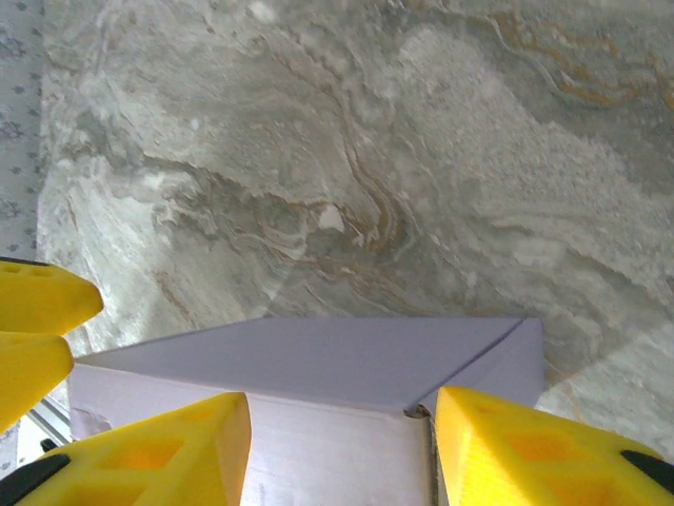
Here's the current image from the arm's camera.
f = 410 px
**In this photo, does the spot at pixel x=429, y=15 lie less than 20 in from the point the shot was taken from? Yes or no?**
yes

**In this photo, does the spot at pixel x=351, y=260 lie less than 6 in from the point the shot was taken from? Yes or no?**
no

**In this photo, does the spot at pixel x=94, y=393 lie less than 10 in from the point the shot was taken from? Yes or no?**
yes

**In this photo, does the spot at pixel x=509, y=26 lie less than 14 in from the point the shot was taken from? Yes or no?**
yes

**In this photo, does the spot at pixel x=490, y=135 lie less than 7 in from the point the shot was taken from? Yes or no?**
no

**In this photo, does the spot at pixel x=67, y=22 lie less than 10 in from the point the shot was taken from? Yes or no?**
no

